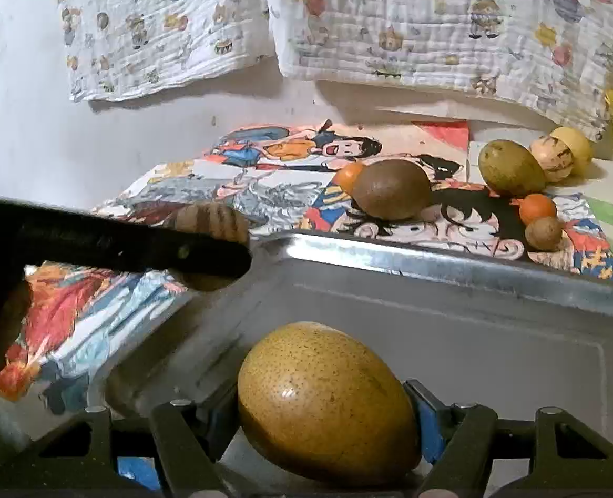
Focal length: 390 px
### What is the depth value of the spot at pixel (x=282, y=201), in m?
0.386 m

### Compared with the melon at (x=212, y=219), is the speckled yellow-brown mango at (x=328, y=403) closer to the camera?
yes

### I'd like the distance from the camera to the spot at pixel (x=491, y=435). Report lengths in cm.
7.2 cm

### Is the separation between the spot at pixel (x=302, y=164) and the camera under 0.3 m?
no

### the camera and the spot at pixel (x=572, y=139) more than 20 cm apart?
yes

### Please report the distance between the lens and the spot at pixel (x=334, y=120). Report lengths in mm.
562 mm

